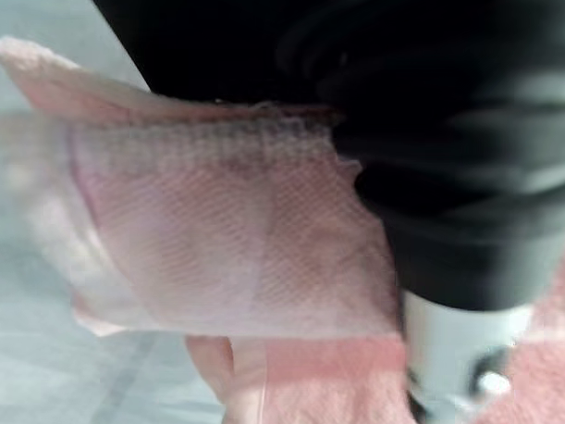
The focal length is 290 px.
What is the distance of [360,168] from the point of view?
0.284ft

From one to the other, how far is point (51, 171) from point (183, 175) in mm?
41

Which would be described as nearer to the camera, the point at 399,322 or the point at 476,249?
the point at 476,249

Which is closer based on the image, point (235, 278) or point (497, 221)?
point (497, 221)

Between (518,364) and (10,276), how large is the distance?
39.4 cm

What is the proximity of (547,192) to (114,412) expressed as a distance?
0.508 m

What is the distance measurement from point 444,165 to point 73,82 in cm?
9.4

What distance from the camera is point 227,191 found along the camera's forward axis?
87 millimetres

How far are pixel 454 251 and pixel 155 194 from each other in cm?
8.9

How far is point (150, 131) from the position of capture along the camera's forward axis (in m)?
0.081

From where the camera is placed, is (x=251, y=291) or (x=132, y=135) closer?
(x=132, y=135)

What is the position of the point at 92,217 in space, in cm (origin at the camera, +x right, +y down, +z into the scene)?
(-6.5, 0.2, 9.9)

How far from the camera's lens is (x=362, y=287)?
0.373 feet

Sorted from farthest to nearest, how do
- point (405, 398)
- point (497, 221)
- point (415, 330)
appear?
point (405, 398)
point (415, 330)
point (497, 221)

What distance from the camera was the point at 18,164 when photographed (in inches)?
3.41

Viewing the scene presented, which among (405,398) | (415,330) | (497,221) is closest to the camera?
(497,221)

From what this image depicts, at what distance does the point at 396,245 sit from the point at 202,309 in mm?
76

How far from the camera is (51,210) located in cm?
9.5

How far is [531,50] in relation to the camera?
4.5cm

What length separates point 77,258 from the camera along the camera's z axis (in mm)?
95

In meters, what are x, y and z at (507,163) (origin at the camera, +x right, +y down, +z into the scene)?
(0.046, -0.010, 0.060)

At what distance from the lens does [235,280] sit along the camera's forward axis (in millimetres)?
106

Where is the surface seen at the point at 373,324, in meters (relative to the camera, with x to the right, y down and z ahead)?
(0.038, 0.048, 0.119)
